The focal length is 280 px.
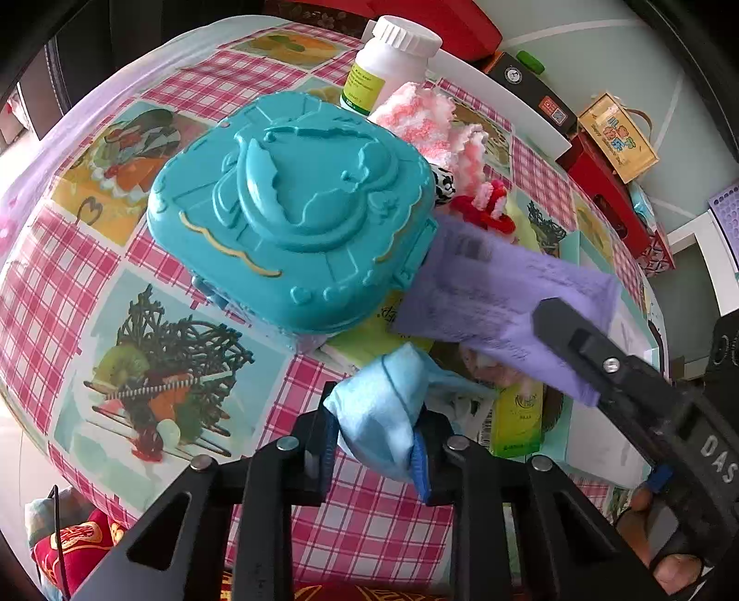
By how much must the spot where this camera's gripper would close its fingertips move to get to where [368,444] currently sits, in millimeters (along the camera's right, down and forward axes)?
(0, 8, -41)

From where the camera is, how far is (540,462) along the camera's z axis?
63 mm

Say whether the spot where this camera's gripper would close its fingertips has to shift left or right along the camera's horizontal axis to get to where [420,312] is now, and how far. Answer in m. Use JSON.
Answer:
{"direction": "right", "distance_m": 0.023}

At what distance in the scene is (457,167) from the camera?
0.534ft

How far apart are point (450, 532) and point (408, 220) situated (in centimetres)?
17.2

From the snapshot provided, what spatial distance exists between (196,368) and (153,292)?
0.165ft

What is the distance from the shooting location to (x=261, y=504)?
52 millimetres

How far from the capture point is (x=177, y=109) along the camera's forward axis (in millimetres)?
145

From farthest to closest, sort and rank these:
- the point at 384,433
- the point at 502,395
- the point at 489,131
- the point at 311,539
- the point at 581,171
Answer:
1. the point at 581,171
2. the point at 489,131
3. the point at 502,395
4. the point at 311,539
5. the point at 384,433

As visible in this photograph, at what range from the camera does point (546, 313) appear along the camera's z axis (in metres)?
0.096

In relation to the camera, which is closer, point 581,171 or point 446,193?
point 446,193

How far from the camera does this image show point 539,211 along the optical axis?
10.18 inches

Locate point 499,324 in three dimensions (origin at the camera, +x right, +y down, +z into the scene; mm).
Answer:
(56, 3, 113)

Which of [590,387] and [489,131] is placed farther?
[489,131]

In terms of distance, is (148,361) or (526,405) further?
(526,405)

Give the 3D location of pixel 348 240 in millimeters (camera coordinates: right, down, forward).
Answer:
(-5, -19, 69)

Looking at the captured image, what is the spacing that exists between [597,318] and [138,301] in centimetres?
22.8

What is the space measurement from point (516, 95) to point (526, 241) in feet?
1.208

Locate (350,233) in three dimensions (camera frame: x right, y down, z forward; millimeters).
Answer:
(-4, -21, 68)

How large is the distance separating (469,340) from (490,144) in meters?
0.278

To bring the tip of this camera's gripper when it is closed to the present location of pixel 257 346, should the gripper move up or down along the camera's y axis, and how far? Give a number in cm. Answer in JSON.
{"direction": "up", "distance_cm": 2.1}

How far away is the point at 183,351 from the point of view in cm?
12.1

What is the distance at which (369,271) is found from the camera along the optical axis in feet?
0.227

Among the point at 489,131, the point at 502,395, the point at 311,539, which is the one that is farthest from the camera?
the point at 489,131

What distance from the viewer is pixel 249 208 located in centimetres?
6.1

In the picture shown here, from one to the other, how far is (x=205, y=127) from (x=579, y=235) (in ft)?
1.185

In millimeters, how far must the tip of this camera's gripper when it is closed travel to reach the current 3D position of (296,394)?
36
